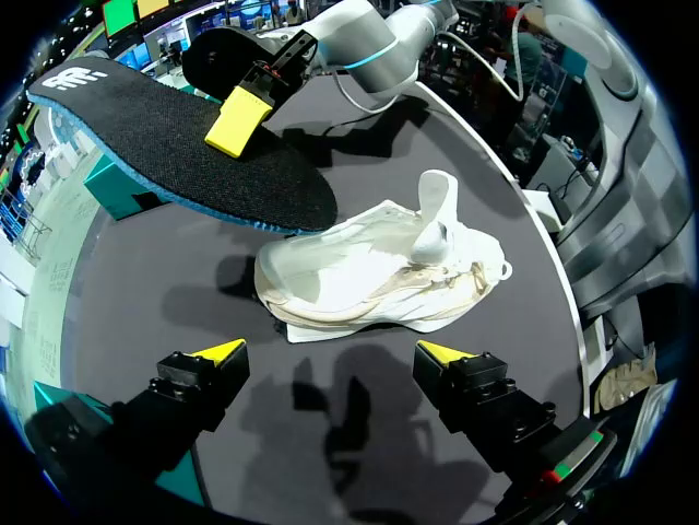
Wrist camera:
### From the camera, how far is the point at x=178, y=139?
7.5 centimeters.

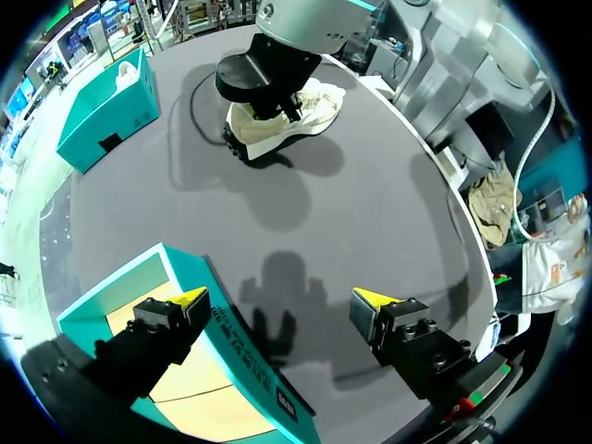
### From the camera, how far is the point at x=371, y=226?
34.9 centimeters.

